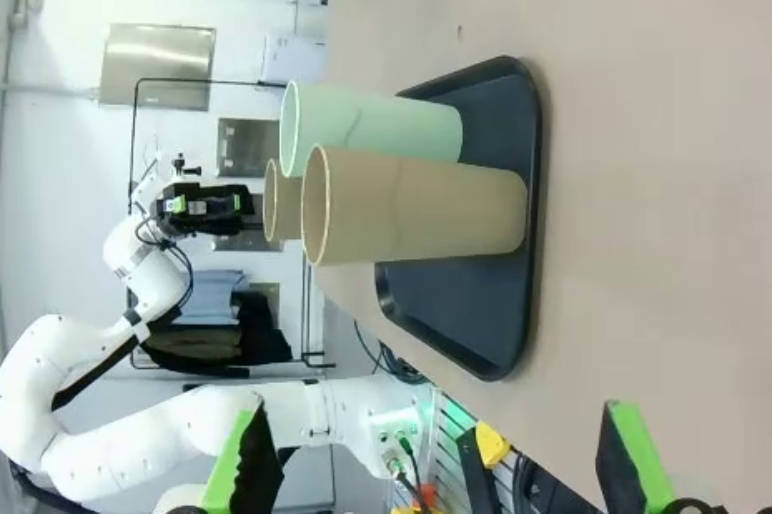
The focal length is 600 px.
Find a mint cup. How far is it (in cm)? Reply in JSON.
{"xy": [318, 115], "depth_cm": 48.2}
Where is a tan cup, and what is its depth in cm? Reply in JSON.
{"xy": [375, 207], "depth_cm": 38.9}
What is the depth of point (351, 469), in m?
4.157
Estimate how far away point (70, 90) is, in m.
3.626
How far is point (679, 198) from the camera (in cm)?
31.4
